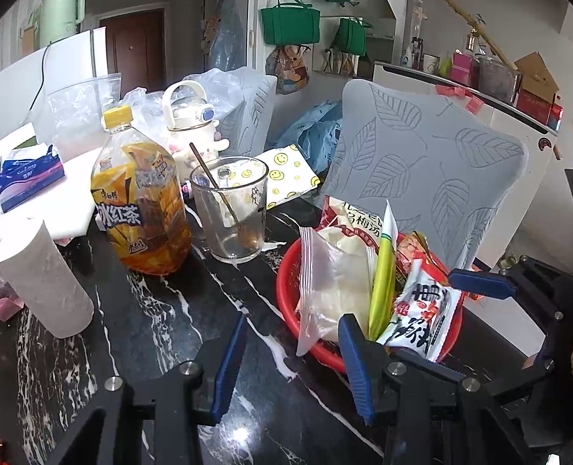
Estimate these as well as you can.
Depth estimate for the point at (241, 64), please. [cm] Approx. 162.7 centimeters.
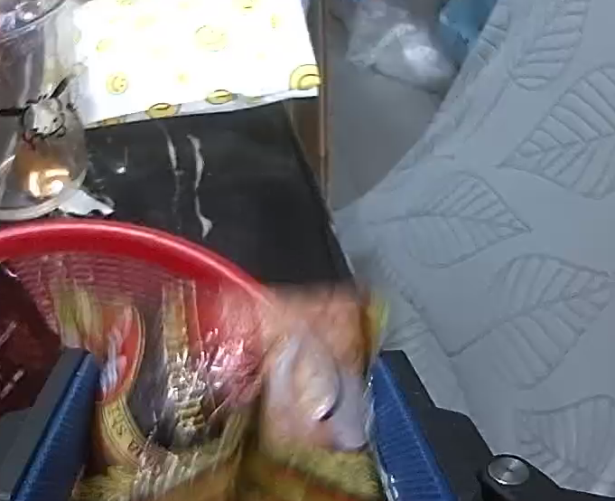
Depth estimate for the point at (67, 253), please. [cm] Approx. 19.0 centimeters.
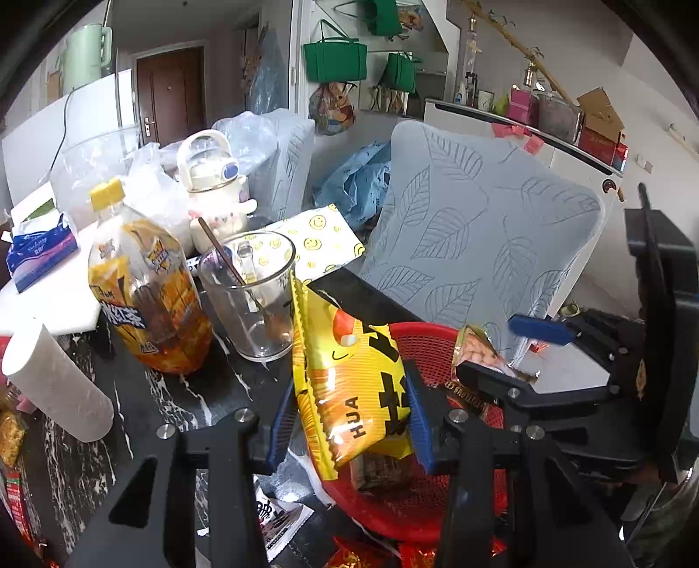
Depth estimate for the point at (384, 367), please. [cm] Approx. 9.7 centimeters.
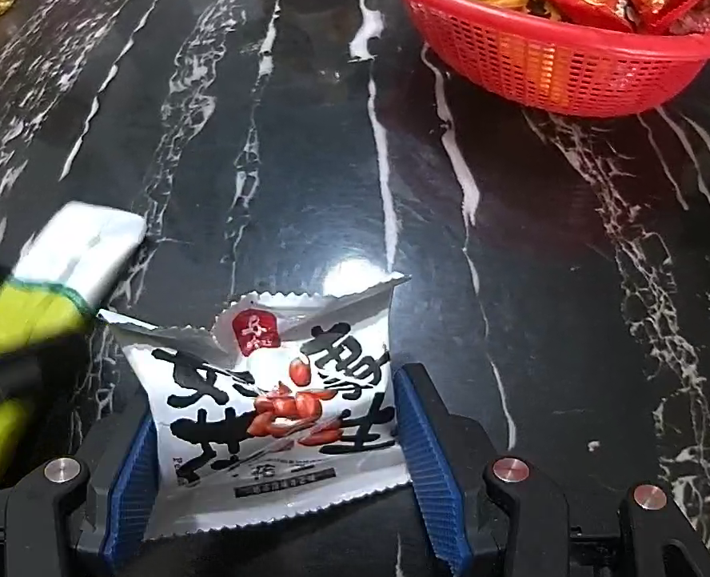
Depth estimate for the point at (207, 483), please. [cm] Approx. 9.8 centimeters.
